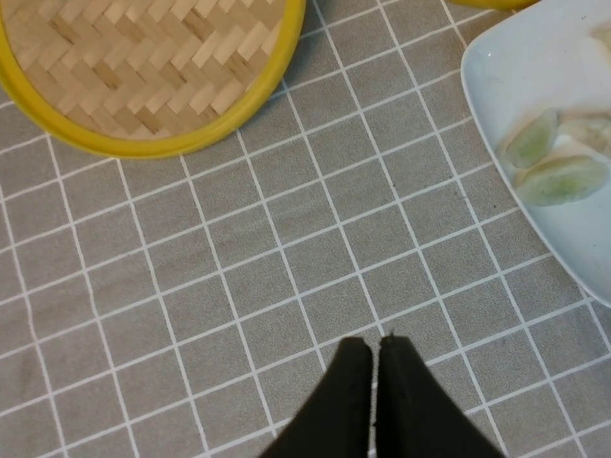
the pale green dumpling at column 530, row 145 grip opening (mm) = 24
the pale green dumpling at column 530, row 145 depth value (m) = 0.41
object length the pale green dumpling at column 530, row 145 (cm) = 5
